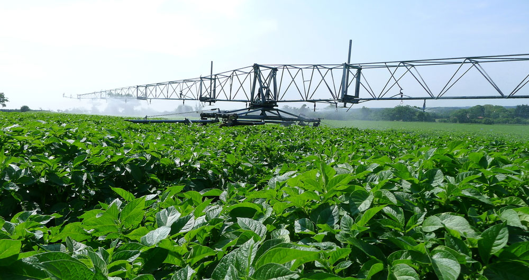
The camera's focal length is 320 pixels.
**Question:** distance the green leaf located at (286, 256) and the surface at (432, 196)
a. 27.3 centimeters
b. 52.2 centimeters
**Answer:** a

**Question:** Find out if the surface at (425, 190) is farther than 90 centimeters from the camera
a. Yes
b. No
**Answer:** b

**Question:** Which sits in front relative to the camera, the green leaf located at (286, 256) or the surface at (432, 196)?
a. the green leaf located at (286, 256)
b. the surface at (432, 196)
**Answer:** a

